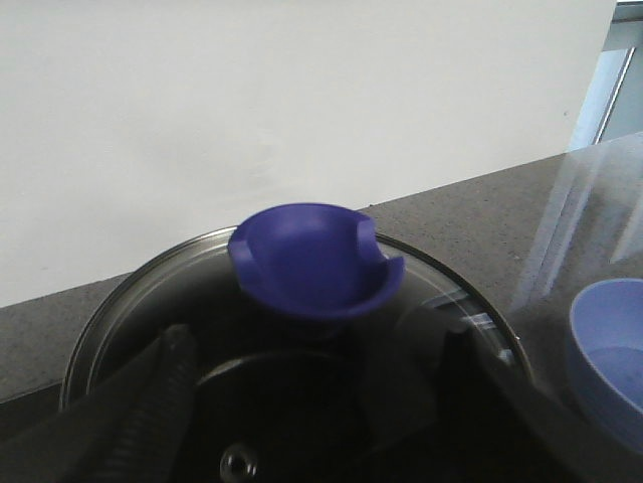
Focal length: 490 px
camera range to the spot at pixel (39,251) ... 15.4 inches
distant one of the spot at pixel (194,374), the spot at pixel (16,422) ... the spot at pixel (16,422)
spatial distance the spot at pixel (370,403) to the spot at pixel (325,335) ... 1.0 inches
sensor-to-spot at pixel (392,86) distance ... 19.2 inches
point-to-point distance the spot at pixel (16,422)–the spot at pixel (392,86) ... 16.0 inches
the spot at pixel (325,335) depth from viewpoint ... 6.6 inches
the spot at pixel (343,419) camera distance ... 6.3 inches
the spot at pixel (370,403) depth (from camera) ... 6.5 inches
